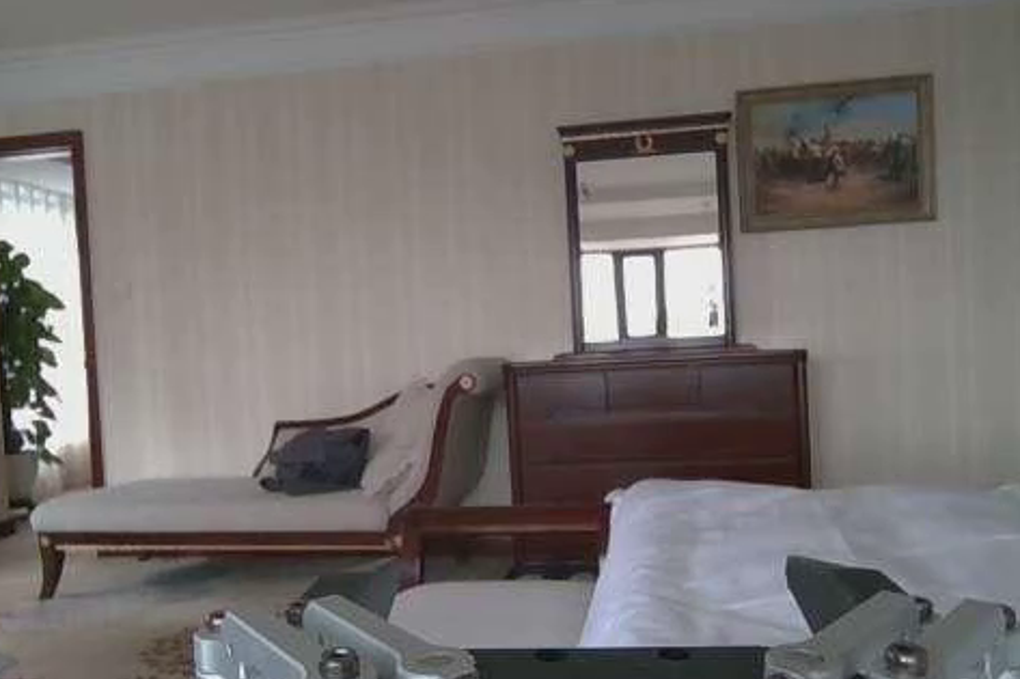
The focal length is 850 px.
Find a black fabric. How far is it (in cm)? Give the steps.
Position in the image: (322, 460)
Opposite edges: (273, 464), (368, 457)
Apparent size = √((368 - 273)² + (464 - 457)²) = 95 px
Actual size ≈ 38.0 cm
Depth = focal length · actual size / apparent size = 850 · 38.0 / 95 = 340.0 cm
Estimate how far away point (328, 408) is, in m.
3.93
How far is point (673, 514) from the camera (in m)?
1.48
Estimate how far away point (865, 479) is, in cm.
361.1
